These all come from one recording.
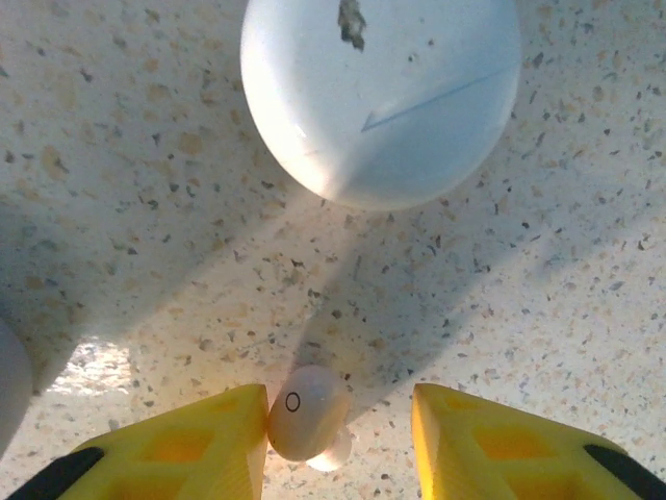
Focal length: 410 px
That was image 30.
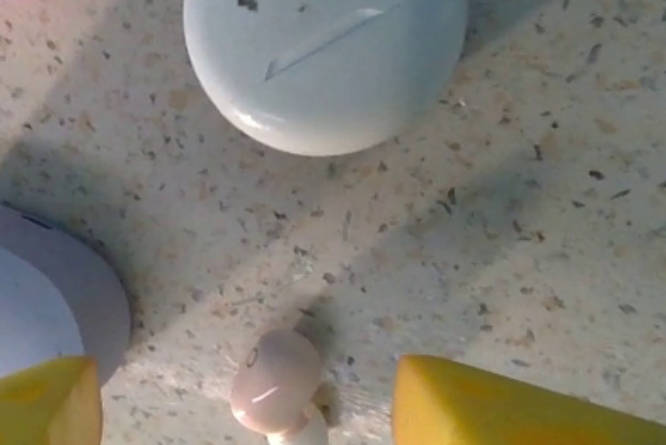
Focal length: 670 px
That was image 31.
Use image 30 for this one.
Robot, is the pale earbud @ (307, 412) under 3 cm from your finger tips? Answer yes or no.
yes
